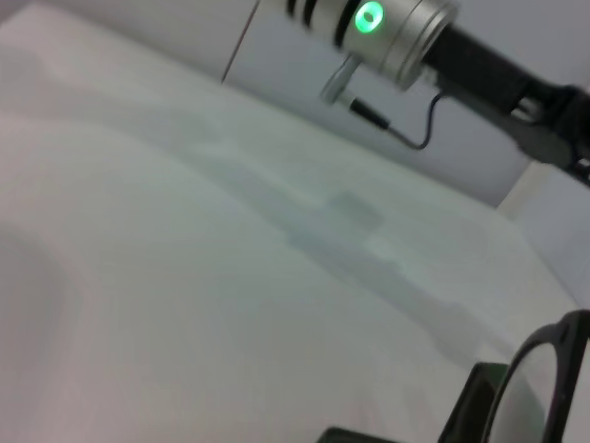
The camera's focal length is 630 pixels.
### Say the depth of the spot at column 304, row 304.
Around 38.1 cm.

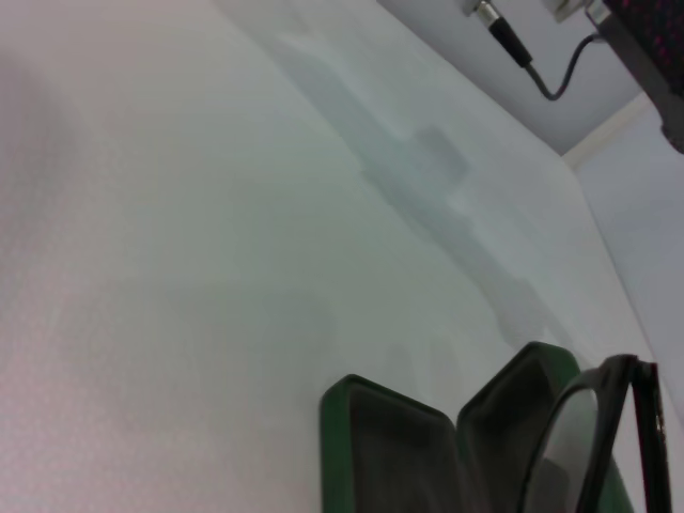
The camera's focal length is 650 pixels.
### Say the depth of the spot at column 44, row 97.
Around 25.1 cm.

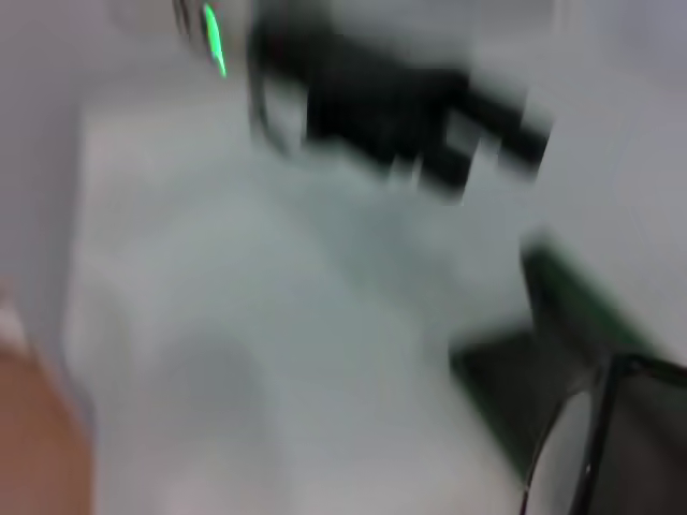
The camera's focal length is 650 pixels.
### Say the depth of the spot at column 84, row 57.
Around 64.2 cm.

